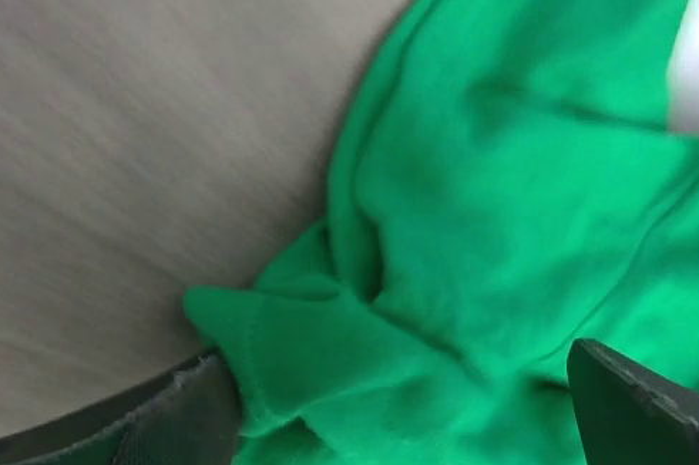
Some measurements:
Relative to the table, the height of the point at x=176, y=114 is 0 millimeters.
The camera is 130 millimeters above the table.
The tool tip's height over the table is 32 millimeters.
